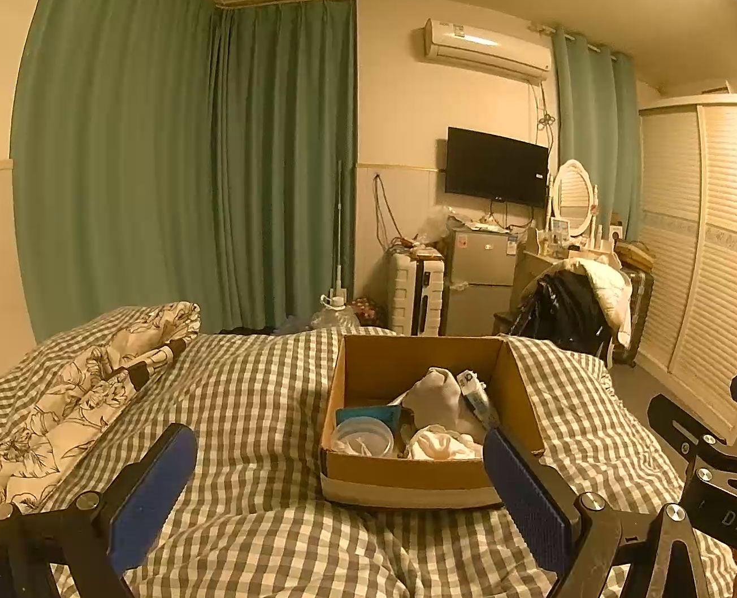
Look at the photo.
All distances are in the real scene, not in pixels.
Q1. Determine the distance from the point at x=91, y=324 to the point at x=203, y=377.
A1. Around 33.3 centimeters.

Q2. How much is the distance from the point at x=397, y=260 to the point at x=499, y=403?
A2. It comes to 147.5 centimeters.

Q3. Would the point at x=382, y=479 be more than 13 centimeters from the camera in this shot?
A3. Yes

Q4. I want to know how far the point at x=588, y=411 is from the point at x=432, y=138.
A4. approx 203.7 centimeters

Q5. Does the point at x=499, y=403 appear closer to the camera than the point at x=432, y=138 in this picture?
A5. Yes

